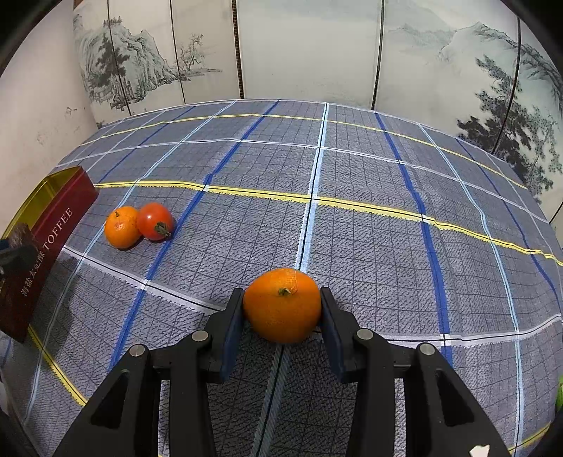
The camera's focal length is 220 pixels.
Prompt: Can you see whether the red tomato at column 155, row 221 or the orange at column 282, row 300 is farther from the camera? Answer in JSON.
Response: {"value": "red tomato"}

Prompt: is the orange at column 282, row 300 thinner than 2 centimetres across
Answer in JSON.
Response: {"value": false}

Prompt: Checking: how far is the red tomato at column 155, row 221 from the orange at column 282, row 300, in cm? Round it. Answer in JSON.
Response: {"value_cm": 11}

